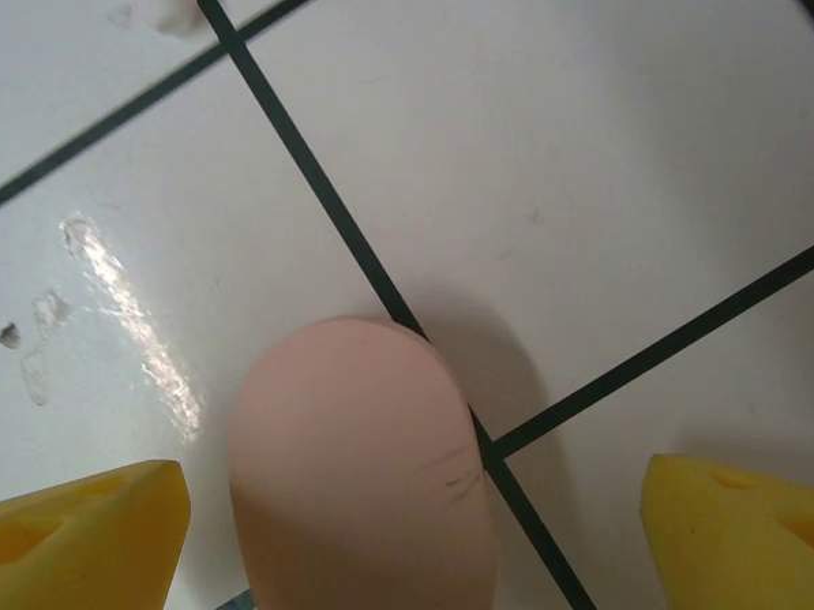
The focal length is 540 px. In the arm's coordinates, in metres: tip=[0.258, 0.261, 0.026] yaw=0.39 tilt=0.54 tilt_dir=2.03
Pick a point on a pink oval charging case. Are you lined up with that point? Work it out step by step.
Pink oval charging case: at (362, 481)
Spot straight below the gripper: (413, 487)
Gap right in the image ≈ -0.007 m
Gap up in the image ≈ 0.003 m
Image right, in the arm's axes = (cos(yaw), sin(yaw)) = (cos(0.39), sin(0.39)) = (0.925, 0.380)
Image up, in the arm's axes = (-sin(yaw), cos(yaw)) = (-0.380, 0.925)
Move = gap right · image right + gap up · image up = -0.007 · (0.925, 0.380) + 0.003 · (-0.380, 0.925) = (-0.008, 0.000) m
New position = tip + move = (0.258, 0.261) + (-0.008, 0.000) = (0.250, 0.261) m
Distance to move = √((-0.008)² + 0.000²) = 0.008 m
Lined up (within 0.02 m)? 0.008 < 0.02, so yes
